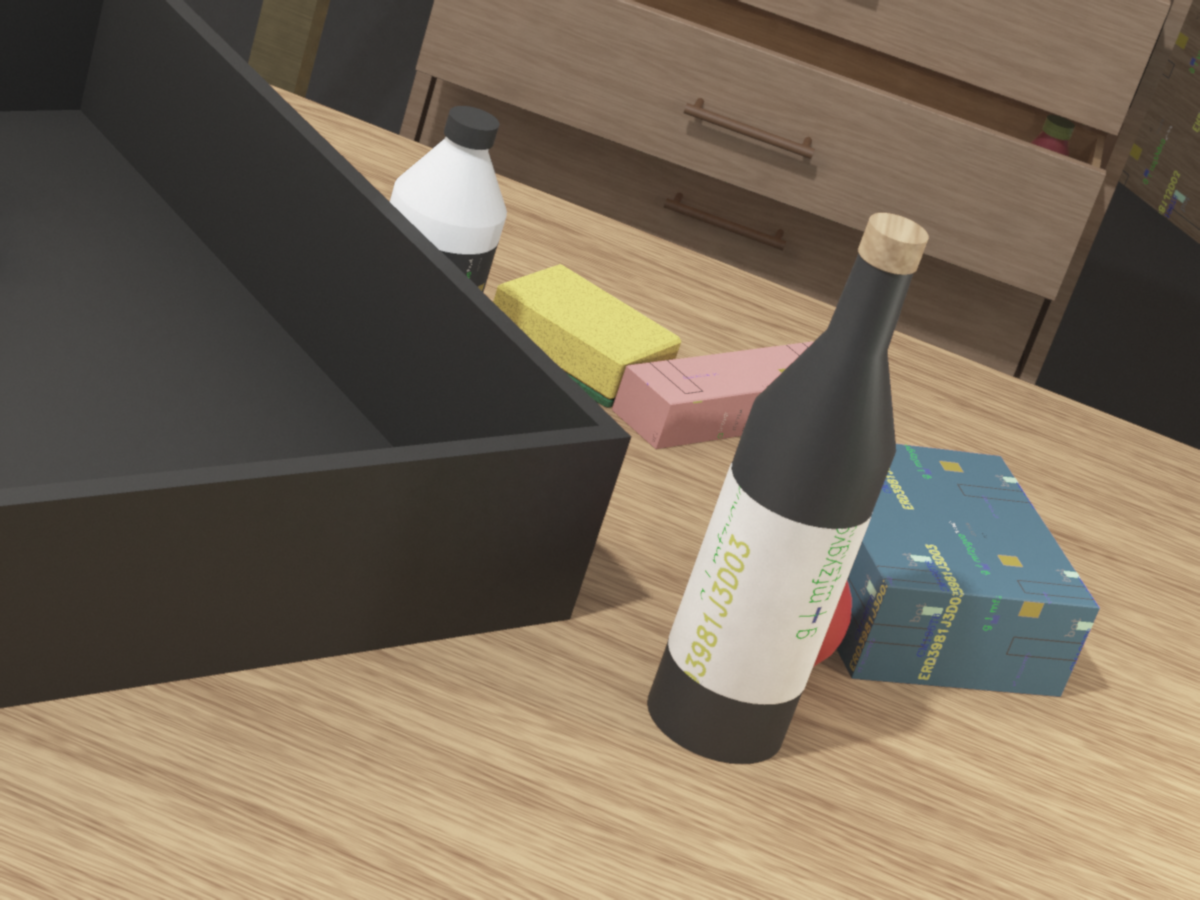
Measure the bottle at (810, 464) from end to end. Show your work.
Actual size ≈ 30.7 cm
Opposite edges: (701, 756), (903, 217)
Apparent size = √((903 - 701)² + (756 - 217)²) = 576 px
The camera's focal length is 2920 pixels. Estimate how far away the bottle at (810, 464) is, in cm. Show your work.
Distance from the camera = focal length × actual size / apparent size = 2920 × 30.7 / 576 = 155.6 cm
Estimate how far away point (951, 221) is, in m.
2.91
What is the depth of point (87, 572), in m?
1.38
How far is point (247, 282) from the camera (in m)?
1.81
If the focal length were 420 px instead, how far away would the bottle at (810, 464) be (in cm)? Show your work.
Distance from the camera = focal length × actual size / apparent size = 420 × 30.7 / 576 = 22.4 cm
